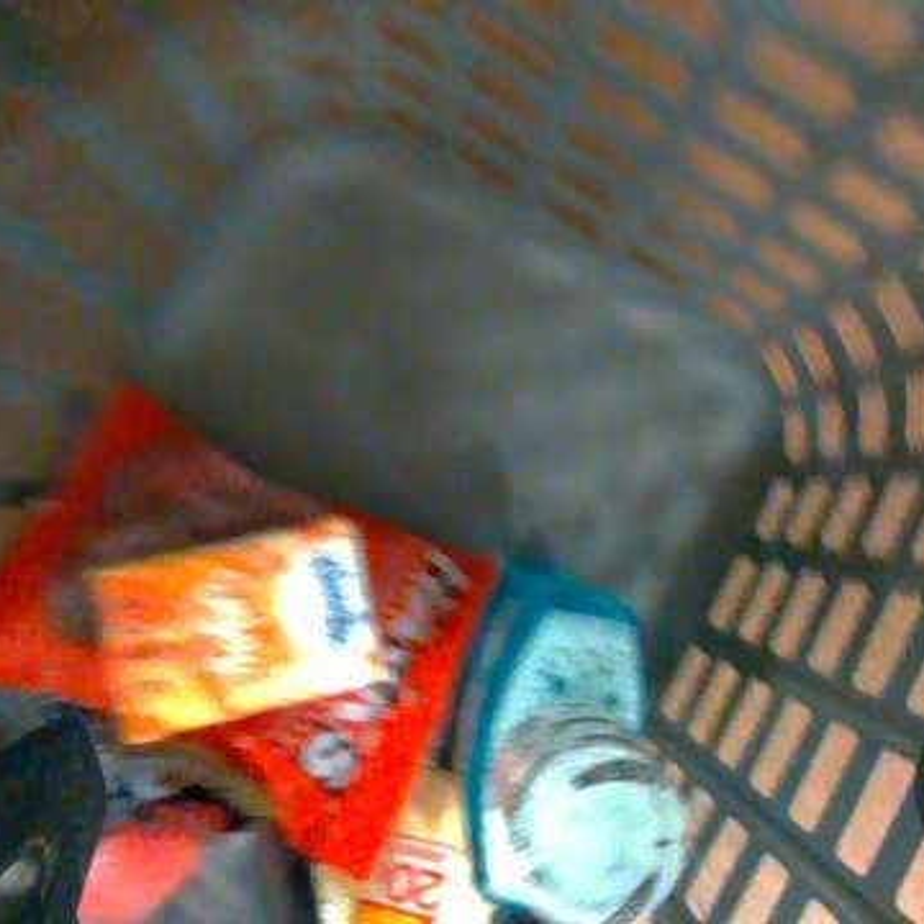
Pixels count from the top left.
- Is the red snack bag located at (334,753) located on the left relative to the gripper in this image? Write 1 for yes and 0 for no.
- 1
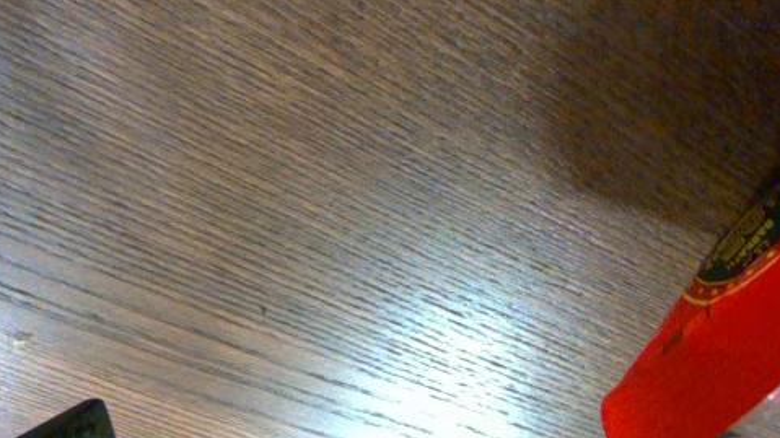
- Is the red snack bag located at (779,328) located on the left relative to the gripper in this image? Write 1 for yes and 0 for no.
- 0
